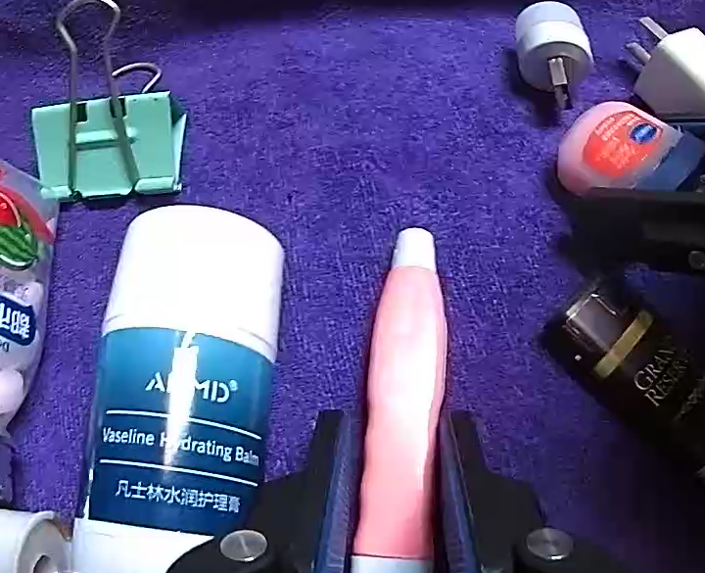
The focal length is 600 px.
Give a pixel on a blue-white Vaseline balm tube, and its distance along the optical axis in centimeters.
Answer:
(183, 371), 9.7 centimeters

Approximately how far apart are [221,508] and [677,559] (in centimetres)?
10.1

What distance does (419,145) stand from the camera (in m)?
0.161

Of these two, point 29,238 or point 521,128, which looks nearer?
point 29,238

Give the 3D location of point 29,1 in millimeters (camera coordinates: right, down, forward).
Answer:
(-102, -87, 153)

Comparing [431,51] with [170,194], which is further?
[431,51]

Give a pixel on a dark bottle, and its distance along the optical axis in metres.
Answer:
(682, 410), 0.119 metres

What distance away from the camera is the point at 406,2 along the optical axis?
0.182 meters

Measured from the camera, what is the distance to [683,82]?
0.503ft

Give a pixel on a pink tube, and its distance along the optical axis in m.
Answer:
(403, 410), 0.118 m

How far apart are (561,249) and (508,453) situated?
55 millimetres

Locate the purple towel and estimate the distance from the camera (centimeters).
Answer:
[325, 68], 17.4 centimeters

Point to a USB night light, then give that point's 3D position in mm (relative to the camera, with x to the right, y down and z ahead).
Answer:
(555, 48), at (58, -69, 157)

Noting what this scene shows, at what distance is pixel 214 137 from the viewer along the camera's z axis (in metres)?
0.161

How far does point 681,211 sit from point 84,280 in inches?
5.57

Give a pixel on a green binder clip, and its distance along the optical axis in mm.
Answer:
[110,136], 143 mm

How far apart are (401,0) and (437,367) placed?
0.125 meters

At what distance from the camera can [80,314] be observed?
137 mm

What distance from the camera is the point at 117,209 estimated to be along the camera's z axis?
5.90 inches

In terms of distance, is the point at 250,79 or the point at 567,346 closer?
the point at 567,346

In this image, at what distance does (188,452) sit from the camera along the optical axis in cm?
9.1

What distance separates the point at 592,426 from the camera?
128 mm

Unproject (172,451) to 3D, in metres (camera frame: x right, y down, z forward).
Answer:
(-0.029, 0.026, 0.091)
